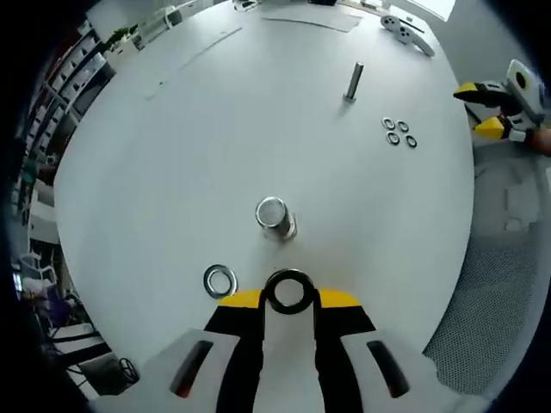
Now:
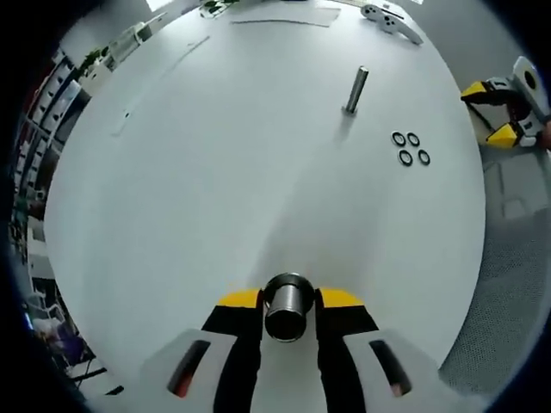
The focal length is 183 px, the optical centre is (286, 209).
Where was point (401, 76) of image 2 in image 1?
[403, 78]
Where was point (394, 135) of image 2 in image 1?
[385, 121]
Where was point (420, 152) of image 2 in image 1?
[408, 137]
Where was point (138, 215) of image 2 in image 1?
[161, 161]
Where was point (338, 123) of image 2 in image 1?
[338, 107]
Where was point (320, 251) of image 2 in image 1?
[311, 196]
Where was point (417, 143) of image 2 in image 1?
[406, 129]
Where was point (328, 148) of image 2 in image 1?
[327, 123]
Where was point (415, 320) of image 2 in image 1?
[396, 283]
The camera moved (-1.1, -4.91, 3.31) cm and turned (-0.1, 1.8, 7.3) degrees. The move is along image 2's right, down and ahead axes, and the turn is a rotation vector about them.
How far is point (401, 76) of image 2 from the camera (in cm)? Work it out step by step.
Same point in image 1: (403, 78)
Lens distortion: too large to triangulate
Depth by eye ≈ 19.1 cm
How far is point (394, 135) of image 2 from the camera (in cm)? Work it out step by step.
Same point in image 1: (385, 121)
Lens distortion: too large to triangulate
Depth by eye ≈ 16.4 cm
